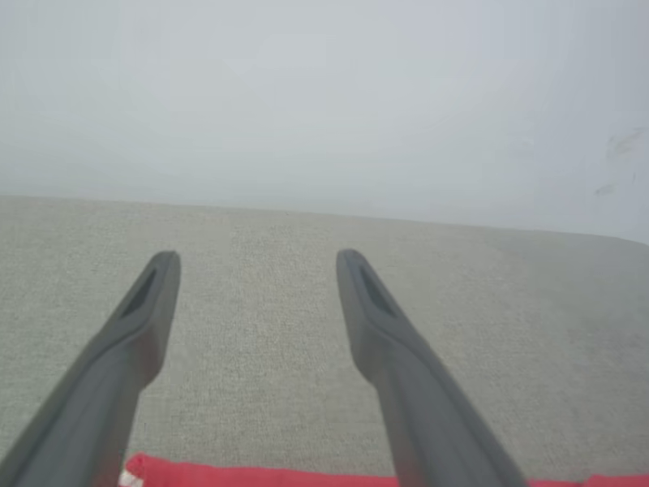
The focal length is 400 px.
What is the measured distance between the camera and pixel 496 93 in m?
0.650

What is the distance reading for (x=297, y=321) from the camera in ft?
1.043

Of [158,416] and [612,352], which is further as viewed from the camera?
[612,352]

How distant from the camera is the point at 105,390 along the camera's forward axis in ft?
0.209

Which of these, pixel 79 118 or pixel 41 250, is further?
pixel 79 118

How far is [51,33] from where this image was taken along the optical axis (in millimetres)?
450

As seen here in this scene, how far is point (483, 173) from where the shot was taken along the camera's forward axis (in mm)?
728

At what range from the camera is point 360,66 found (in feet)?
1.879

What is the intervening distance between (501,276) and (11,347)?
17.59 inches

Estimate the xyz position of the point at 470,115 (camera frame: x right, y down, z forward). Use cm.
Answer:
(22.9, -20.4, 65.9)

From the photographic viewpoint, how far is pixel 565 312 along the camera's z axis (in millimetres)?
418

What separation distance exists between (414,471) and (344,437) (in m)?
0.201

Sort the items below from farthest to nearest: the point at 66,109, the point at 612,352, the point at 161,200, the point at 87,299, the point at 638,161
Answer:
the point at 638,161
the point at 161,200
the point at 66,109
the point at 612,352
the point at 87,299

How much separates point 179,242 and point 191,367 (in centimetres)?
15.6

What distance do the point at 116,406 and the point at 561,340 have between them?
0.398m

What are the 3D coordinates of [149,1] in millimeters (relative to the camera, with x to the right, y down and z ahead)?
(-215, -302, 460)

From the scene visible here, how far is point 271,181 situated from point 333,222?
0.633ft

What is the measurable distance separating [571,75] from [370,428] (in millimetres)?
665

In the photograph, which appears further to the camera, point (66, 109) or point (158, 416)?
point (66, 109)

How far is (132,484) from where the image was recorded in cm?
18.4

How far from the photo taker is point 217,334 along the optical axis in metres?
0.289

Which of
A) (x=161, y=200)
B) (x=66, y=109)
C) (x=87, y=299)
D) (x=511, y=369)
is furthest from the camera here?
(x=161, y=200)

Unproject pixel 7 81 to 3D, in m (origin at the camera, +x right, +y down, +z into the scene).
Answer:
(-0.415, -0.214, 0.463)
